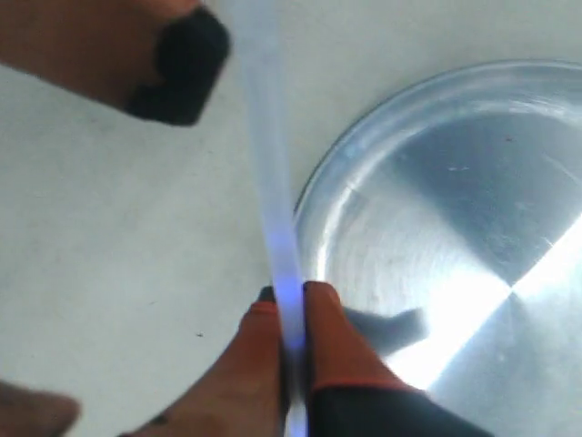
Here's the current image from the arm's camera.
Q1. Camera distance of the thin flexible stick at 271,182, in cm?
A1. 29.9

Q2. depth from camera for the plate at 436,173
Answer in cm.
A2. 27.4

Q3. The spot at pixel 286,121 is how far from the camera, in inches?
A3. 12.0

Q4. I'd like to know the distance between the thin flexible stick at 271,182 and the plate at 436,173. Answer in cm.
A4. 10.5

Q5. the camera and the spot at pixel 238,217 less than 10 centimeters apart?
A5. No

